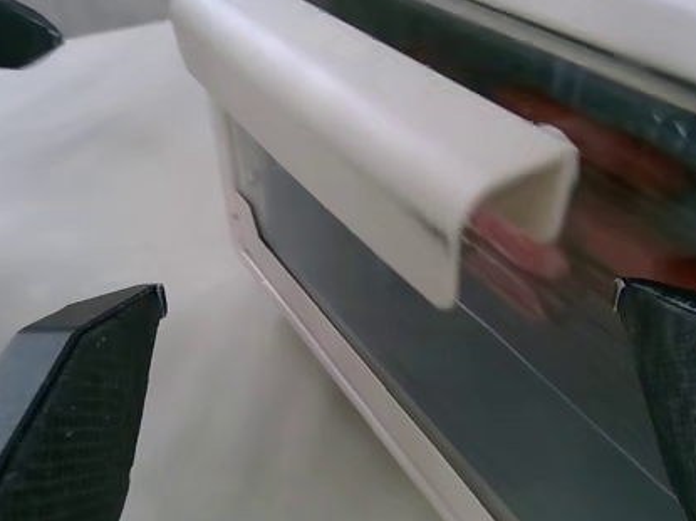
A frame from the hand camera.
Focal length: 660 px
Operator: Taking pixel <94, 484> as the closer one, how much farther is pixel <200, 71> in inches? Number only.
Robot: 3.7
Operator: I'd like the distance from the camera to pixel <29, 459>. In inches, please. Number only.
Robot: 2.5
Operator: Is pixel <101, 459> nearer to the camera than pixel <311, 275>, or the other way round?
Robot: pixel <101, 459>
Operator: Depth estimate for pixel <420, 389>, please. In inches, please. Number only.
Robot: 7.6
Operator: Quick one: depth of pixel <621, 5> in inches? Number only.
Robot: 3.5
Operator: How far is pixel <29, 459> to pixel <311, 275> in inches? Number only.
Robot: 7.0
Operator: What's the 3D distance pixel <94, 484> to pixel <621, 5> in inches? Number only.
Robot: 3.5
